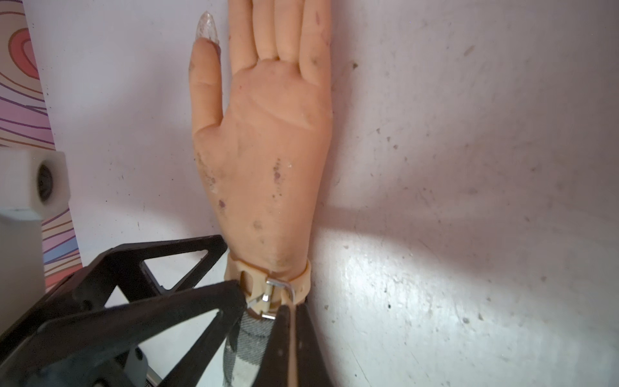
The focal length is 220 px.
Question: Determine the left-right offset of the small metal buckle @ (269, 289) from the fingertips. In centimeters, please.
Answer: left by 1.8 centimetres

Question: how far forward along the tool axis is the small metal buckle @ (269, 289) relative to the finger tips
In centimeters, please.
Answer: approximately 2.3 centimetres

